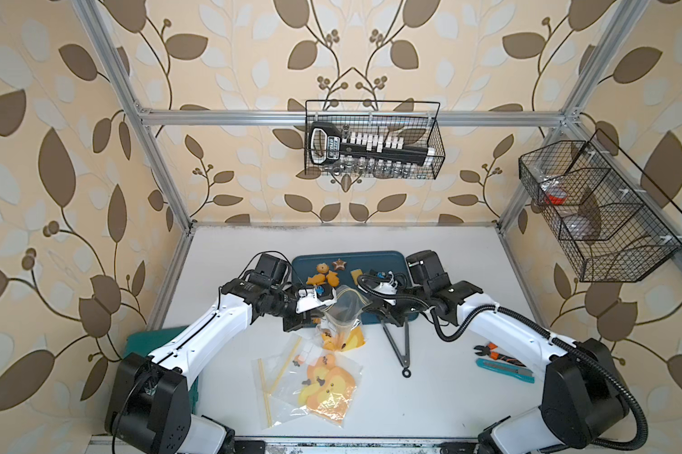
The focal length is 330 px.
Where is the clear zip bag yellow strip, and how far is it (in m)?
(281, 375), 0.883 m
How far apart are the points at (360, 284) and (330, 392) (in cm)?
36.0
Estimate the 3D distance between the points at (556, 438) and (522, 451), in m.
0.15
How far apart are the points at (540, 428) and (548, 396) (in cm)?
9.9
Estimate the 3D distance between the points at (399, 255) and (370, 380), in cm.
44.5
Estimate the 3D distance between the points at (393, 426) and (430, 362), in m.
0.20
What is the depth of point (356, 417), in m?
0.82
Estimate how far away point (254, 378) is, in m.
0.88
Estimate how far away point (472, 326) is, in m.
0.57
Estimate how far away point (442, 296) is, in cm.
63.6
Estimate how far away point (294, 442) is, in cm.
78.5
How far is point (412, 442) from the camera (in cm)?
78.2
